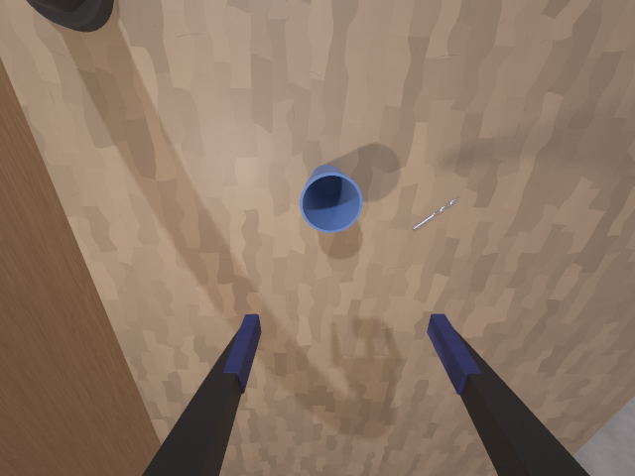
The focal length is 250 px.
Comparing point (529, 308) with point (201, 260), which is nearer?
point (201, 260)

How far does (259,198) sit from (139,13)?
9.48 inches

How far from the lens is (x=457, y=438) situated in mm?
681

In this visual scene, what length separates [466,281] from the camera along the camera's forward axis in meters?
0.44

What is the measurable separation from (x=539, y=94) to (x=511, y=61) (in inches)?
2.32

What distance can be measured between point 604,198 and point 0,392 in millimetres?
3161

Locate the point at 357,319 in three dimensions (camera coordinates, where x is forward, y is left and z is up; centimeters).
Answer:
(48.1, -7.8, -16.0)

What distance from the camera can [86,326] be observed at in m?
1.45

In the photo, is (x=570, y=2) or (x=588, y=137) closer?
(x=570, y=2)

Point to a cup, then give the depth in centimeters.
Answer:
(330, 200), 34.8 centimeters

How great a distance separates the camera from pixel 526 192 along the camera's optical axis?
1.219 feet

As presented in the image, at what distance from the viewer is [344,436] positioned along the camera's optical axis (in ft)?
2.19

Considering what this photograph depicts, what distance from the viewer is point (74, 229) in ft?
1.27

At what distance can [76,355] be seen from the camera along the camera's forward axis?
5.110 ft

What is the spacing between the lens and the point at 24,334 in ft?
4.83

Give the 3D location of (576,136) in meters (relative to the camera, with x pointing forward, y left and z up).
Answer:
(0.337, -0.354, 0.139)

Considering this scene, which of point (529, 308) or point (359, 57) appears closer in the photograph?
point (359, 57)

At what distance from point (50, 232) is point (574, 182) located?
185.1cm
